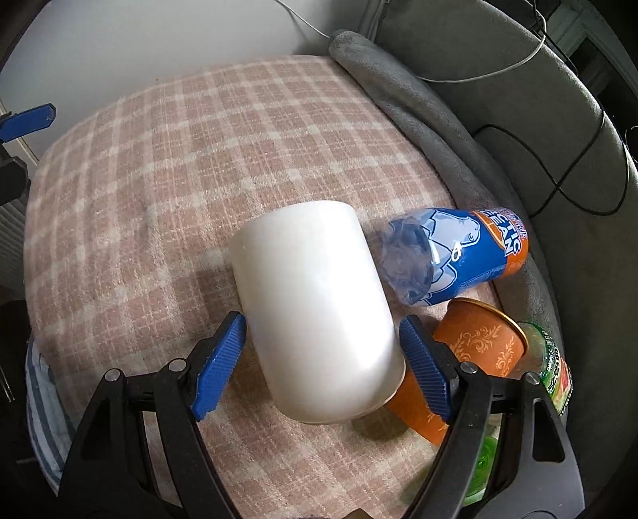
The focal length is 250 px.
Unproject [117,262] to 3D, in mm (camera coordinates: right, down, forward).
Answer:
(-148, 8, 134)

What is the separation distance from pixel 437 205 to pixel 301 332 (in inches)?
7.60

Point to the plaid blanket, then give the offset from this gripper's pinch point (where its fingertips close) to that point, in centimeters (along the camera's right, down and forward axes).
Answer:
[199, 160], offset (-10.1, -11.3, 4.8)

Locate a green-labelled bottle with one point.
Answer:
(552, 371)

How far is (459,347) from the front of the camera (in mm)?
119

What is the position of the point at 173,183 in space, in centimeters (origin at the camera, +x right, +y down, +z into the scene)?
(-11.6, -5.5, 16.5)

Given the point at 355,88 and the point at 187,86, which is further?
the point at 355,88

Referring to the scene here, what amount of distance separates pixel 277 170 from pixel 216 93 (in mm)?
134

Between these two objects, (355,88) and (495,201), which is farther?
(355,88)

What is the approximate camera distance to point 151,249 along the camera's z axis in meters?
0.145

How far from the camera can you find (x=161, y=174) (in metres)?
0.164

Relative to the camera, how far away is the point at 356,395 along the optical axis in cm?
8.5

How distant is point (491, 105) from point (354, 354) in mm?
271

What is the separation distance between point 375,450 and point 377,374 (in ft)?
0.353

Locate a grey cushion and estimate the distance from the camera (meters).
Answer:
[439, 120], 0.213 meters

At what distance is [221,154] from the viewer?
183 millimetres

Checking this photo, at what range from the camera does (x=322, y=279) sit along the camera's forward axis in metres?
0.096

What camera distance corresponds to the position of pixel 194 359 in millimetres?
75

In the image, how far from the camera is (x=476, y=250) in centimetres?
13.3

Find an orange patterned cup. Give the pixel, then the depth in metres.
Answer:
(475, 343), 0.114 metres

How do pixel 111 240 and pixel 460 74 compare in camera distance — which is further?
pixel 460 74

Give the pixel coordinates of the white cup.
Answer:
(319, 315)
